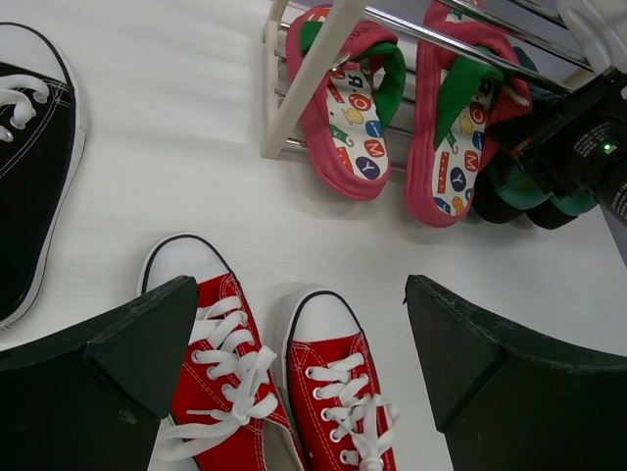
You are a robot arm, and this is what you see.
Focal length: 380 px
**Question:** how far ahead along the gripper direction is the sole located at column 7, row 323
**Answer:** 0.038m

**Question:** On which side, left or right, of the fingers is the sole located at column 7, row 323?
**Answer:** Left

